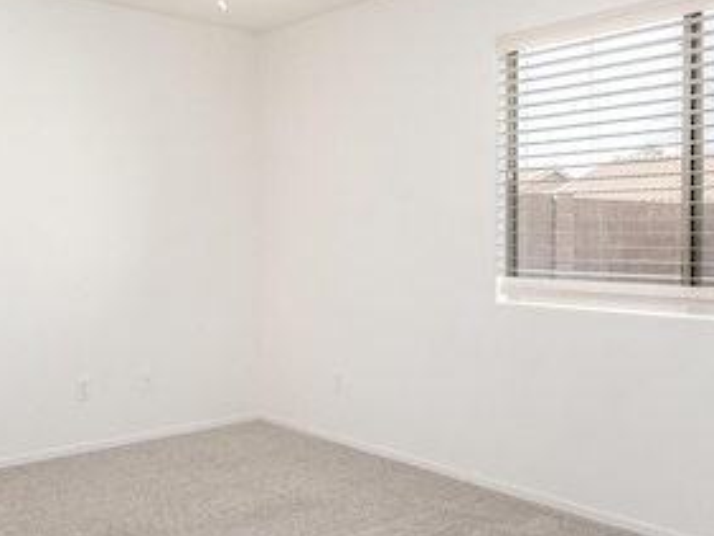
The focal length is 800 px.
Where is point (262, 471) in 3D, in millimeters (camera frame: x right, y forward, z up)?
(-501, 4151, -1046)

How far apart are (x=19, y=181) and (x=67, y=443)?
1474 millimetres

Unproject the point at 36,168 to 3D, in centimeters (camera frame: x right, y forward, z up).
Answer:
(-172, 405, 53)

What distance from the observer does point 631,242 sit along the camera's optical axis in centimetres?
379

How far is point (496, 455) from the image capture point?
4.09 meters

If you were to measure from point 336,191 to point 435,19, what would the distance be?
112 cm

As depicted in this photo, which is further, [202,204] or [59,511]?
[202,204]

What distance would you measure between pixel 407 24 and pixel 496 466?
7.53 feet

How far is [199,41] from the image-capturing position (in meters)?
4.84

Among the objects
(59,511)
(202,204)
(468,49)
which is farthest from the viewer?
(202,204)

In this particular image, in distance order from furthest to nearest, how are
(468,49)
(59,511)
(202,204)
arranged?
(202,204)
(468,49)
(59,511)

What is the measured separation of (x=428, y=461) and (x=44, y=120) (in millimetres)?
2725

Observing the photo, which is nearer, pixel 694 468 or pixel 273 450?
pixel 694 468

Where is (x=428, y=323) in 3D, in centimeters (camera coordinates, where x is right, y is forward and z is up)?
(34, 437, -29)

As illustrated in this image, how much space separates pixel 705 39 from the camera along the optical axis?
11.5 feet

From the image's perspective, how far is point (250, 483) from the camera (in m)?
3.94

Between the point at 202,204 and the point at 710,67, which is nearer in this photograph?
the point at 710,67

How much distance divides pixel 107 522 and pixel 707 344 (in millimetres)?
2499

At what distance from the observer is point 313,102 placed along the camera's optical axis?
487 centimetres

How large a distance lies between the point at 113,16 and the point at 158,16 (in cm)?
32

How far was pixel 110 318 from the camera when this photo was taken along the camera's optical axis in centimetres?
443

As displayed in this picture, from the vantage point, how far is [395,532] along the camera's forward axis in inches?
135

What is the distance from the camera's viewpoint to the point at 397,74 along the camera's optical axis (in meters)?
4.42
